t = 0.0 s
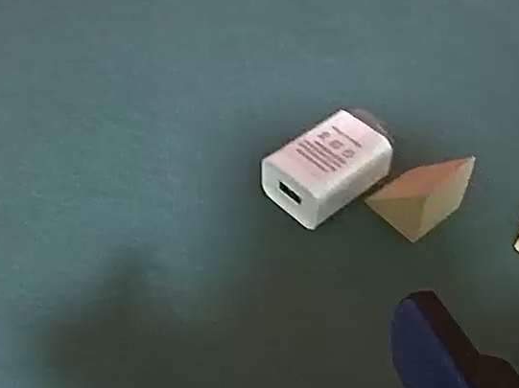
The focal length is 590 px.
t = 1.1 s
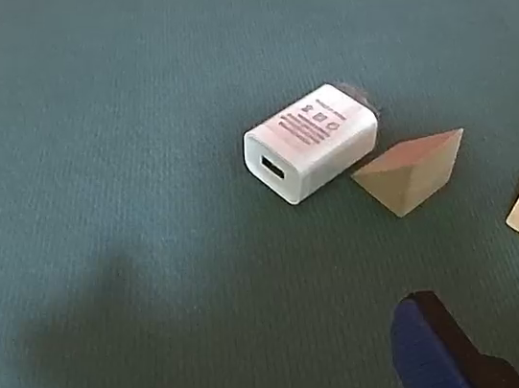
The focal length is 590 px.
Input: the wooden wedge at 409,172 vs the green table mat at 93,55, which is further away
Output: green table mat
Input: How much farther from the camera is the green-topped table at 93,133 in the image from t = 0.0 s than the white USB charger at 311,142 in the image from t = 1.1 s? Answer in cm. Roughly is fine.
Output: 6
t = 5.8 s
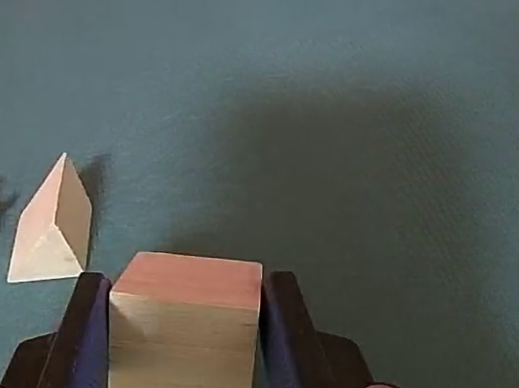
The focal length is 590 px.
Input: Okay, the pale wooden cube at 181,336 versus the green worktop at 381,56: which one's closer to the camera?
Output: pale wooden cube
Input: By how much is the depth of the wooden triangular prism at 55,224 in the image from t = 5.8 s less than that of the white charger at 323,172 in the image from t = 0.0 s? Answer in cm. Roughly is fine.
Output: 4
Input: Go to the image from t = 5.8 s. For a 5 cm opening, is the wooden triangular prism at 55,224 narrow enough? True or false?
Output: True.
